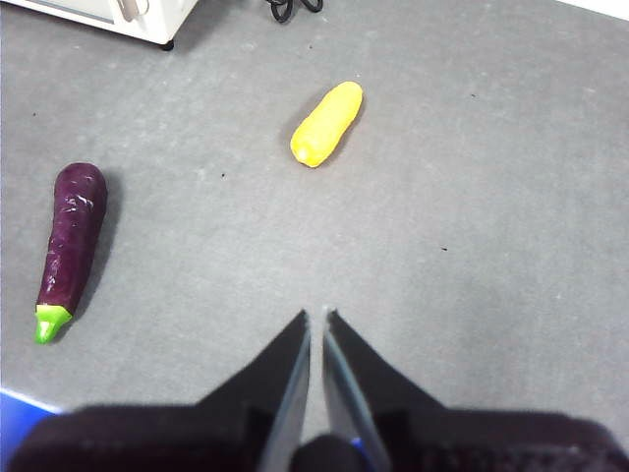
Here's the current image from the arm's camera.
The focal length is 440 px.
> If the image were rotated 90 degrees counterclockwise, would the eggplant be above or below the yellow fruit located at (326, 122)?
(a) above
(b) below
b
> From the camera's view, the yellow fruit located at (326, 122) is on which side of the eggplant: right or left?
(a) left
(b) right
b
